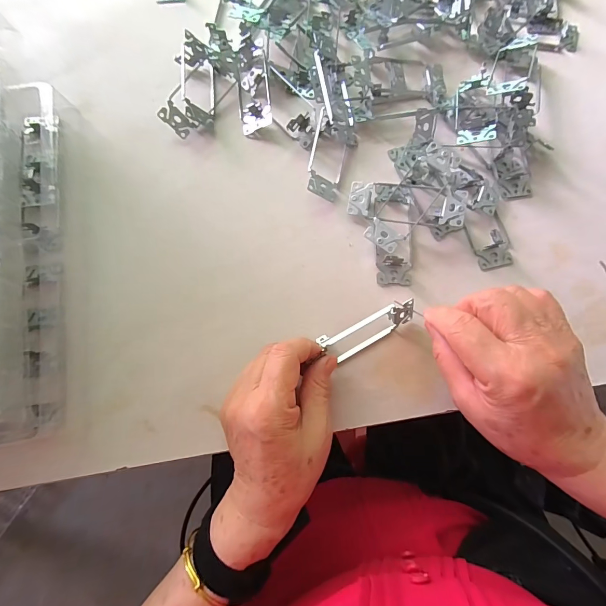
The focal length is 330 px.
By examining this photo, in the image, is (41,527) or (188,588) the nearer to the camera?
(188,588)

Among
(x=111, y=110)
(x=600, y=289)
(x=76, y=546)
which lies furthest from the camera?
(x=76, y=546)

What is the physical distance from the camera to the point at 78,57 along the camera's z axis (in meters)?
0.367

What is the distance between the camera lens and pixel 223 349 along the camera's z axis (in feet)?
1.016

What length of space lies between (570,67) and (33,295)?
60.7cm

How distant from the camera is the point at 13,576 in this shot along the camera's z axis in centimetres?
88.3

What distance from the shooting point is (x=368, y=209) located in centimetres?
32.8

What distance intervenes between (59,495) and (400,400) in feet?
3.568

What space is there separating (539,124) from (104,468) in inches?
21.68

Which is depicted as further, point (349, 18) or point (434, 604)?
point (349, 18)

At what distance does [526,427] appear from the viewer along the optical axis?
8.38 inches

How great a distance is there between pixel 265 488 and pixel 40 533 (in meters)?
1.099

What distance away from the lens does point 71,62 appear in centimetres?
36.4

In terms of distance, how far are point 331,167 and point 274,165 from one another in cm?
5.9

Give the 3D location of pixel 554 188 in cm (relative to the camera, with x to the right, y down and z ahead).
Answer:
(25.7, -11.7, 34.2)

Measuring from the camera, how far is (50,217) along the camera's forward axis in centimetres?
31.5

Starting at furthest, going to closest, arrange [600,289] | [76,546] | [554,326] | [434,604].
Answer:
[76,546], [600,289], [554,326], [434,604]

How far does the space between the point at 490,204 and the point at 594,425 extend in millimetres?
207

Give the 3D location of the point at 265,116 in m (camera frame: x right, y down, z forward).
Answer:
(-0.039, -0.192, 0.344)

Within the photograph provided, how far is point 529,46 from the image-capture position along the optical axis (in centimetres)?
35.4

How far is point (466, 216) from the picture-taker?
33.6cm

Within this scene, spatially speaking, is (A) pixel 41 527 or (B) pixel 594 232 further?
(A) pixel 41 527

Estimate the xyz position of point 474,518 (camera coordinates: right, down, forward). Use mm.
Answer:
(174, 219, 339)
